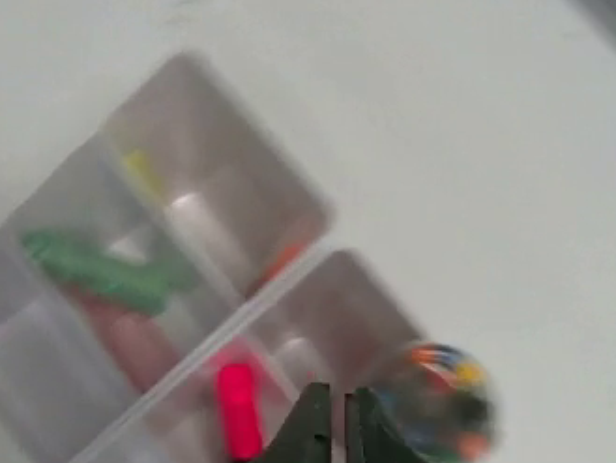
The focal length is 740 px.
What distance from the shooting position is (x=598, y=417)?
1.309 feet

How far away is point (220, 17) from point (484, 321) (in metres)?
0.239

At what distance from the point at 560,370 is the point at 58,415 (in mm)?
270

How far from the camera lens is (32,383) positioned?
0.366m

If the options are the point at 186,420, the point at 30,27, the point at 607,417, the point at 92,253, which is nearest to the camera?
the point at 92,253

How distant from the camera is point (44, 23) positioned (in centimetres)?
44.1

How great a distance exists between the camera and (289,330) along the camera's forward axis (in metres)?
0.367

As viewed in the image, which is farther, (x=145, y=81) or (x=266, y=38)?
(x=266, y=38)

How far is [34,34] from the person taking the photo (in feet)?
1.435

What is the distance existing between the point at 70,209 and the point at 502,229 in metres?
0.242

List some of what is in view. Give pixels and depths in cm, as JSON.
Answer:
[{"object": "blurred pink highlighter", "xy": [234, 409], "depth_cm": 29.9}]

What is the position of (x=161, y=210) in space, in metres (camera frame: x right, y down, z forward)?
(-0.056, -0.007, 0.290)

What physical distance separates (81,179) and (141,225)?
7.0 cm

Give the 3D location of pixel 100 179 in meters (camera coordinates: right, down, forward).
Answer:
(-0.090, -0.022, 0.329)

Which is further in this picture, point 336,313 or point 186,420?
point 186,420

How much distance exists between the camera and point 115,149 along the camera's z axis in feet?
1.026

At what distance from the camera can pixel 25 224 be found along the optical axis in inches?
12.39

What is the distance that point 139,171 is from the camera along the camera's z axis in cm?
32.5
